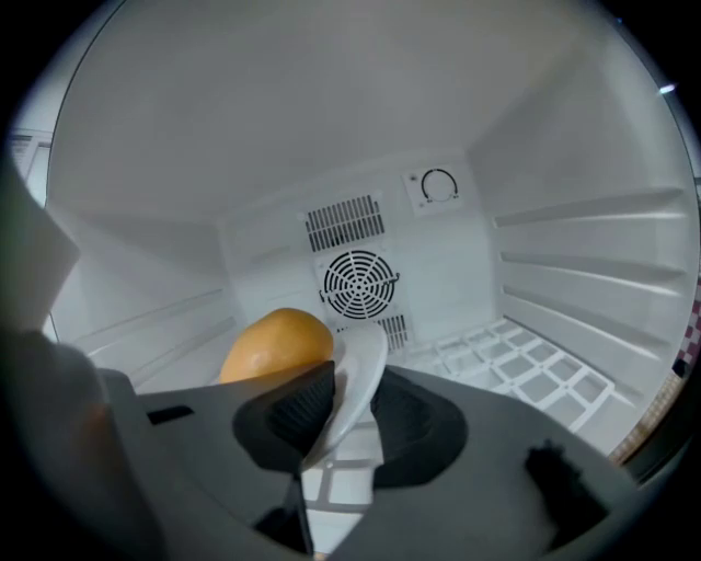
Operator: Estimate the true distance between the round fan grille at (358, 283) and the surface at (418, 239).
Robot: Approx. 84 millimeters.
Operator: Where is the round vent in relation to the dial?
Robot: Below and left of it
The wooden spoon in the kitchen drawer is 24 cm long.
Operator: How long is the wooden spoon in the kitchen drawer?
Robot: The wooden spoon is 24 cm long.
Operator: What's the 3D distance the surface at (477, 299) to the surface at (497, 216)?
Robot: Approx. 103 millimeters.
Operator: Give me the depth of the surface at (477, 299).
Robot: Approx. 180 millimeters.
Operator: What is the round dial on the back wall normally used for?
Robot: A dial like that is normally turned to adjust a setting, such as how cold it gets inside.
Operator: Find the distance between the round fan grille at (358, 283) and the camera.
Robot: Approx. 185 millimeters.
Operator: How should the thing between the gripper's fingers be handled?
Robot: Grip it gently but firmly by the rim and keep it from knocking against the walls.
